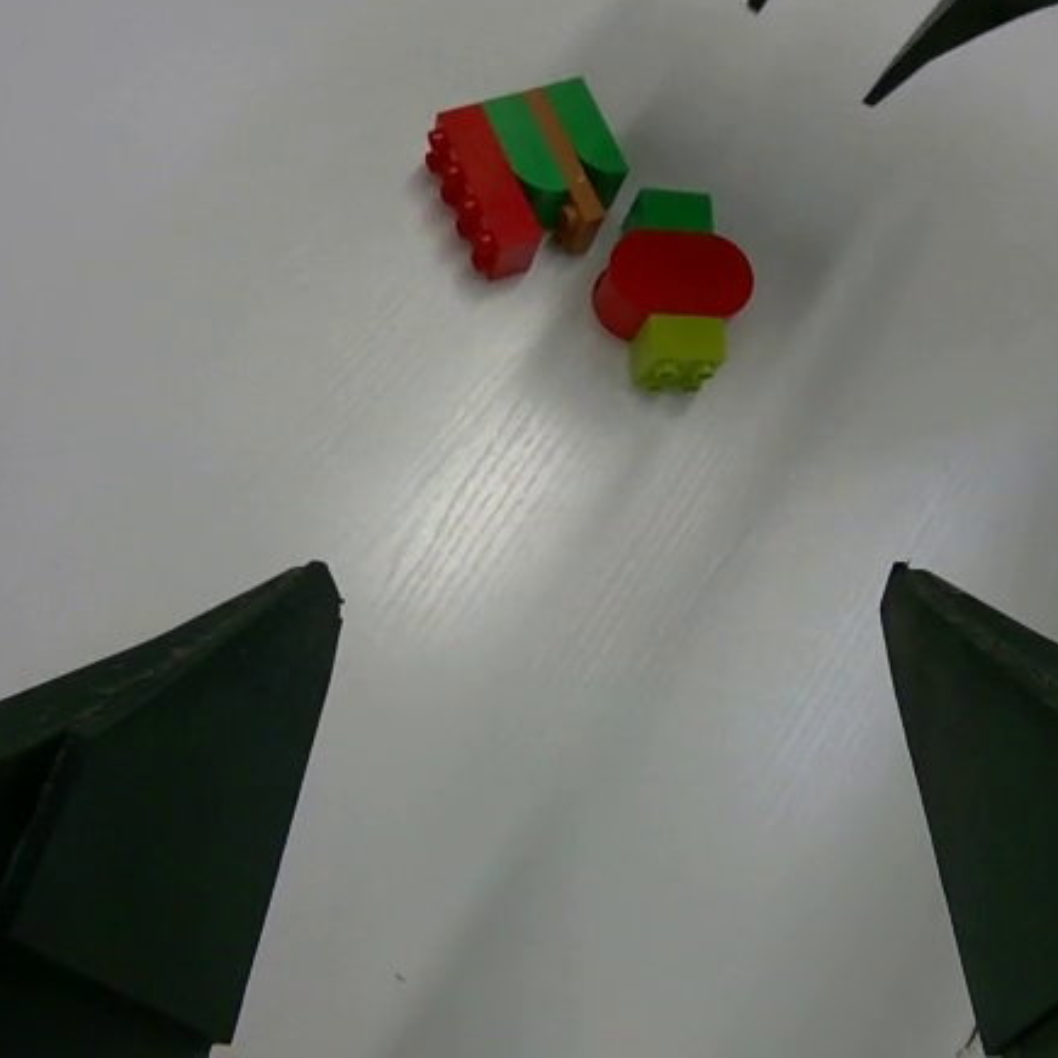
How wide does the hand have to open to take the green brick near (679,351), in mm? 39 millimeters
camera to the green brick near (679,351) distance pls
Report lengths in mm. 388 millimeters
